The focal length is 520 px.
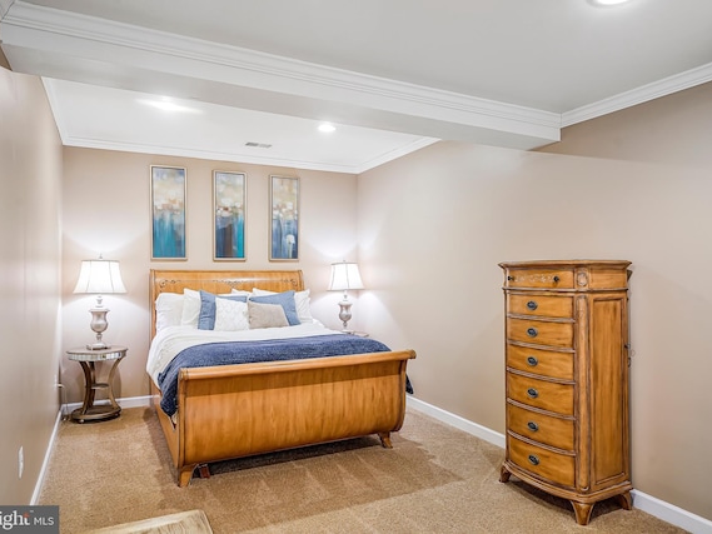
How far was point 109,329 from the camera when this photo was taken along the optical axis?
505cm

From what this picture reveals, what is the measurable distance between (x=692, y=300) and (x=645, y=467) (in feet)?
3.26

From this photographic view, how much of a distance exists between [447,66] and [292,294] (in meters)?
3.11

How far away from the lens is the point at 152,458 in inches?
145

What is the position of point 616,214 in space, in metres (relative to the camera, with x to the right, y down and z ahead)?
(1.57, -0.32, 3.07)

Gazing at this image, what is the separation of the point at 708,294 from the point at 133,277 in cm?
477

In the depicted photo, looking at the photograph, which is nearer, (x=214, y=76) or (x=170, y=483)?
(x=214, y=76)

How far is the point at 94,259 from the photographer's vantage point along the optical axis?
4.96 m

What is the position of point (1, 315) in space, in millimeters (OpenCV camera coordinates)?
(-1437, 198, 2148)

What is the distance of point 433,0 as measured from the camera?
206 centimetres

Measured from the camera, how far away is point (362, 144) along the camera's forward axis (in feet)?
16.5

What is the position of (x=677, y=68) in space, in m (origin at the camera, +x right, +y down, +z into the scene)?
(1.66, -1.03, 2.61)

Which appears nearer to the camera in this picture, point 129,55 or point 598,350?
point 129,55

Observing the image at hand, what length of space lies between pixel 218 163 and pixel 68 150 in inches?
53.9

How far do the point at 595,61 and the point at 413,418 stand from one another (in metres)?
3.24

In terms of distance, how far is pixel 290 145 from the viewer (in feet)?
16.9

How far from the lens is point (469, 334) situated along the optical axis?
13.9ft

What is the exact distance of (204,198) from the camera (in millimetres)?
5462

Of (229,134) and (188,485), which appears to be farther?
(229,134)

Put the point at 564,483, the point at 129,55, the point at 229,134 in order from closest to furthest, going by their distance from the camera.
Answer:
the point at 129,55
the point at 564,483
the point at 229,134

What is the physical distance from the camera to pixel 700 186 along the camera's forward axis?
8.63 ft

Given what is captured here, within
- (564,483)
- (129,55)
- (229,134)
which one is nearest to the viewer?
(129,55)

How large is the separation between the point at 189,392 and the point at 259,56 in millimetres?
1971
